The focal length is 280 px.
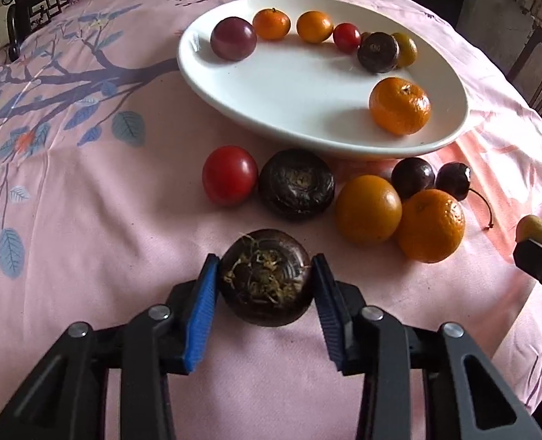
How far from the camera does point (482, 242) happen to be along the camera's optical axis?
15.7 centimetres

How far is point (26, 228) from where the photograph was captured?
135 millimetres

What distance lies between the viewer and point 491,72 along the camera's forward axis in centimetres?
26.7

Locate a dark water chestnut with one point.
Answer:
(266, 277)

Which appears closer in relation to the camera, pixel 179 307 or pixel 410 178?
pixel 179 307

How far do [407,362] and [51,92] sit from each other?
0.341 metres

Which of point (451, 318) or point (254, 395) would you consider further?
point (451, 318)

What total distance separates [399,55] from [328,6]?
0.405 ft

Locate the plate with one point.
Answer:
(265, 115)

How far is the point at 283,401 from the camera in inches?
4.37

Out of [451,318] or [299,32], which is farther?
[299,32]

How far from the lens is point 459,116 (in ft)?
0.557

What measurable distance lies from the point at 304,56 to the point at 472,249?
0.712 feet

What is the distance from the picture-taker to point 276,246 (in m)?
0.114

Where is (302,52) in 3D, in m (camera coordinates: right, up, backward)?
(0.031, 0.158, -0.230)

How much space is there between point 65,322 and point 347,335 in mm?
141

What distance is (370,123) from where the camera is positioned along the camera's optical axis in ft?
0.623

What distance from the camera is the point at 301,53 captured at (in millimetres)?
229

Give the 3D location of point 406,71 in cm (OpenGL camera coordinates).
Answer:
(14.1, 14.7, -23.2)
